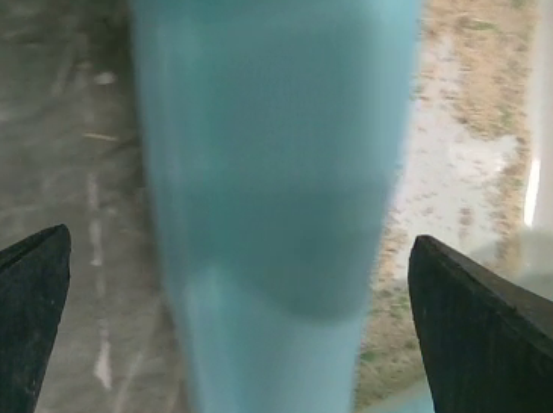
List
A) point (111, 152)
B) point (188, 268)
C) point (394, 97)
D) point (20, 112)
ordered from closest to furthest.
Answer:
point (394, 97) < point (188, 268) < point (20, 112) < point (111, 152)

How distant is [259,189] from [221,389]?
79 millimetres

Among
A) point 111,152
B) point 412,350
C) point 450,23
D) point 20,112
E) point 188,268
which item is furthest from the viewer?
point 412,350

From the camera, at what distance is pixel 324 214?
0.542 ft

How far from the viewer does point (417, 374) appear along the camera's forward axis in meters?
0.405

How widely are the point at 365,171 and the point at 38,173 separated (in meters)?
0.160

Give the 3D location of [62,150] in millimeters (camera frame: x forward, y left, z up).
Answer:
(258, 94, 25)

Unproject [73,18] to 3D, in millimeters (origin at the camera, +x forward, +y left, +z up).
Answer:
(248, 87, 81)

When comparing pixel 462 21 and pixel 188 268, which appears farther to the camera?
pixel 462 21

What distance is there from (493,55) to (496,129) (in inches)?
1.98

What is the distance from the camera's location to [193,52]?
17.9cm

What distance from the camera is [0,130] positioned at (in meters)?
0.243

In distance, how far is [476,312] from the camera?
0.103 metres

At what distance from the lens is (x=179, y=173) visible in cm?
18.7

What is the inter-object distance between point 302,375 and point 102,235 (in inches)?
5.09

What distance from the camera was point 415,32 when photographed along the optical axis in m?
0.145

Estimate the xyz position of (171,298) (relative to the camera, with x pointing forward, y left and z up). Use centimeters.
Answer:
(20.5, 3.6, -3.2)

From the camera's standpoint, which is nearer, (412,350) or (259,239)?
(259,239)

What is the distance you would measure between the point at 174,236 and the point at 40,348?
2.74 inches

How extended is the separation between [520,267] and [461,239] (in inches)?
2.81

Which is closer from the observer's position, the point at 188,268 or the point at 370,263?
the point at 370,263

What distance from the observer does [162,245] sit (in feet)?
0.656

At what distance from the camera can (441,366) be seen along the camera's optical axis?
123 millimetres
